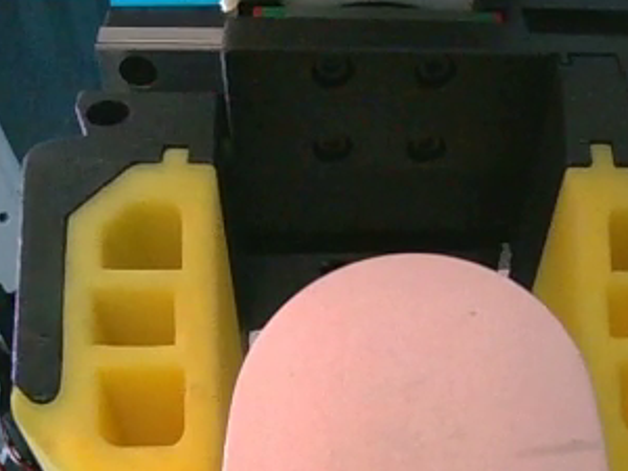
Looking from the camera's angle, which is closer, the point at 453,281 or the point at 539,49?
the point at 453,281

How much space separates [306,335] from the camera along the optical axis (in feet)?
0.296

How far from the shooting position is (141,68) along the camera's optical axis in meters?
0.138

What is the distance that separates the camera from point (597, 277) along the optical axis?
0.111 m

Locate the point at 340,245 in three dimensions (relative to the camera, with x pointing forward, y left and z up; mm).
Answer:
(156, -5, -2)

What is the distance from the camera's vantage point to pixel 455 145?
14.1cm

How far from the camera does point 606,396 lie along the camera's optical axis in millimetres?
104

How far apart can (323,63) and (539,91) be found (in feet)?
0.115

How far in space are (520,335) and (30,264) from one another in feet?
0.212

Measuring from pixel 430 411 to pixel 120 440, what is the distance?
4.6 centimetres

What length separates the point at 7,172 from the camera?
45.6 centimetres

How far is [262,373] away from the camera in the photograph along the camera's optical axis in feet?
0.291

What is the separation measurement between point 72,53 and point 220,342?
70.1cm

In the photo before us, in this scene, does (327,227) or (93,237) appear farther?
(327,227)

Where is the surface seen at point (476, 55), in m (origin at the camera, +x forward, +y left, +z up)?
(0.129, -0.025, 0.028)

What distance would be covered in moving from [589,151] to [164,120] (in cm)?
6.2

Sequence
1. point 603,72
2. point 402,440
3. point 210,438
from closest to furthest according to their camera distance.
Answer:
point 402,440
point 210,438
point 603,72

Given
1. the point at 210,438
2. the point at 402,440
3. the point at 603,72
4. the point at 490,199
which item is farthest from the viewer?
the point at 490,199

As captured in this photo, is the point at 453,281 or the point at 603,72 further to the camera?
the point at 603,72

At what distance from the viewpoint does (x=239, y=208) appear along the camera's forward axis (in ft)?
0.487

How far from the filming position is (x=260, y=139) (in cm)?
14.0

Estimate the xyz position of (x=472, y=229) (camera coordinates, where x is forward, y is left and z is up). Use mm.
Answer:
(153, -30, 1)
